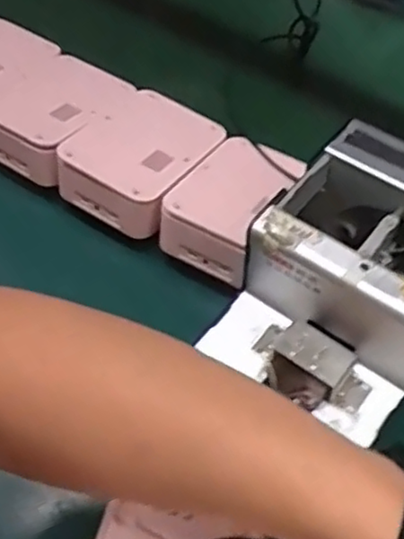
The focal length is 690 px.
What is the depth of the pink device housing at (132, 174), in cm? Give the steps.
Edge pixels: (172, 100), (89, 214)
Actual span ≈ 12.3 cm
Apparent span = √((172 − 89)² + (214 − 100)²) = 141 px
Distance from the camera = focal length × actual span / apparent span = 690 × 12.3 / 141 = 60.2 cm
